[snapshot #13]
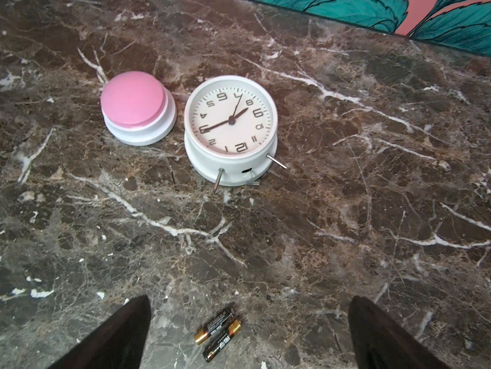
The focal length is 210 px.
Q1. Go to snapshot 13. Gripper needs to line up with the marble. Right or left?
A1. left

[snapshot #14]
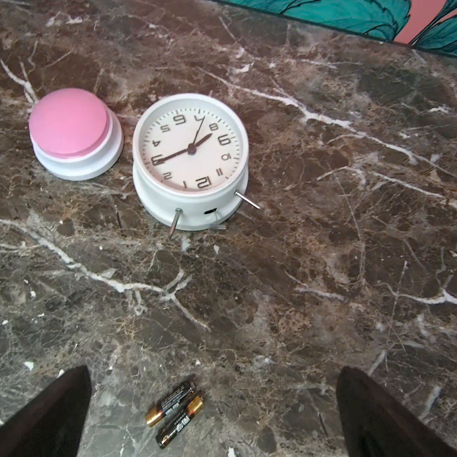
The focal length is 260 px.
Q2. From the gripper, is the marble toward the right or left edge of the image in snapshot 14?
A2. left

